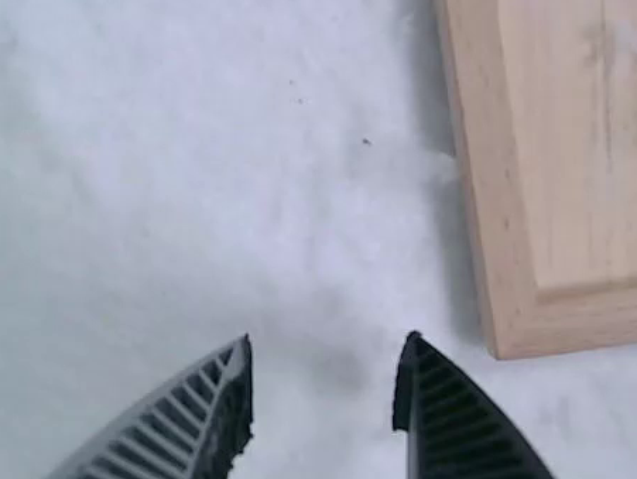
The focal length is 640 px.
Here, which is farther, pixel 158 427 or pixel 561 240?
pixel 561 240

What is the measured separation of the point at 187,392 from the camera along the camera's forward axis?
0.348ft

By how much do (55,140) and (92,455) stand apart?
0.076m

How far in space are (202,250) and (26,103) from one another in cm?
5.0

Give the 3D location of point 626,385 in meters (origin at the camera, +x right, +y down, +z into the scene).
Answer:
(0.065, 0.031, 0.139)

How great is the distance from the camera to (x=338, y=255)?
5.48 inches

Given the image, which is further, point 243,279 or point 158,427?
point 243,279

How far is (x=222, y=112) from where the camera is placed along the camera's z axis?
13.8 cm

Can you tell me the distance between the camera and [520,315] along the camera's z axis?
0.438ft

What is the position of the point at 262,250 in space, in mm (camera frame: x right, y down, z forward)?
(-12, 2, 140)

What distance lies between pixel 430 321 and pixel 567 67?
0.060m

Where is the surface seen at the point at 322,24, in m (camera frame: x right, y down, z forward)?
(0.001, -0.046, 0.136)

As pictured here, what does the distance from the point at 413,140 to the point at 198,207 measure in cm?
4.9

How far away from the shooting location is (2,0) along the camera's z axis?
13.7 cm

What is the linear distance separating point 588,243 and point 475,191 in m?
0.027

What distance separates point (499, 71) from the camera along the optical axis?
0.130 meters

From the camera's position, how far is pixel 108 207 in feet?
0.458

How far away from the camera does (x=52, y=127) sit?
0.455 feet

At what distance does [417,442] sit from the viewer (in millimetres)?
98
